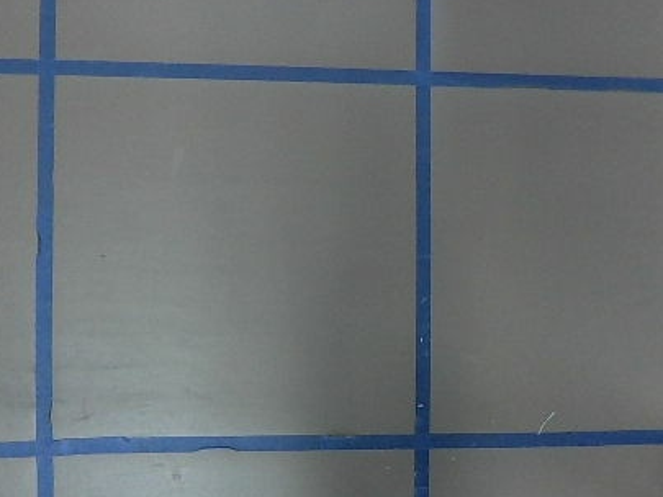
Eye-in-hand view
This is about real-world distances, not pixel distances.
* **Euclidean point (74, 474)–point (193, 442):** 3.0in
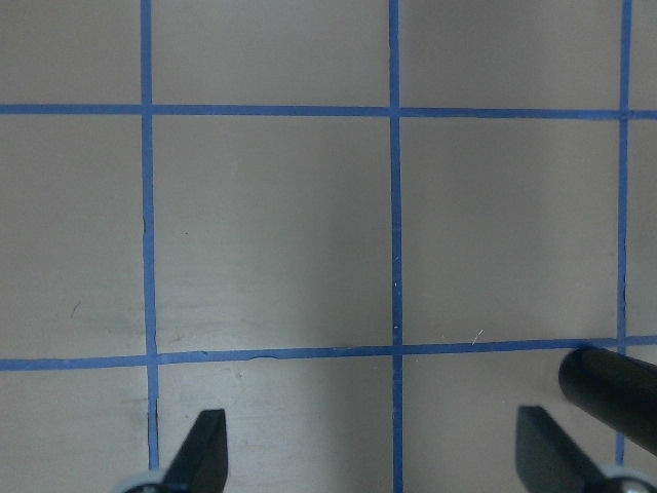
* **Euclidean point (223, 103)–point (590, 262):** 16.1in
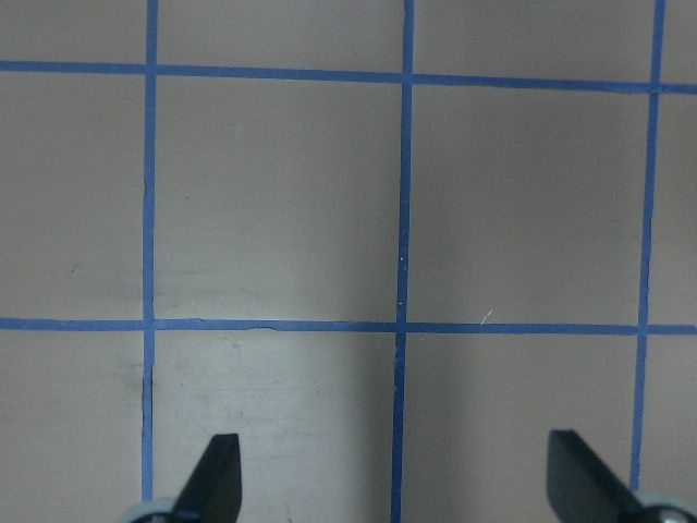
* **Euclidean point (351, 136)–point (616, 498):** 16.3in
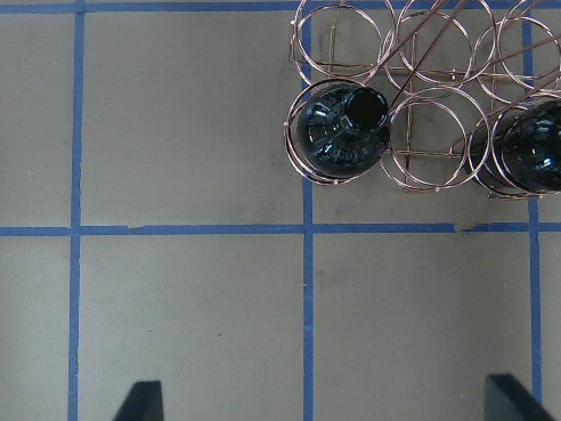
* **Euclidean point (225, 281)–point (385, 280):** 6.6in
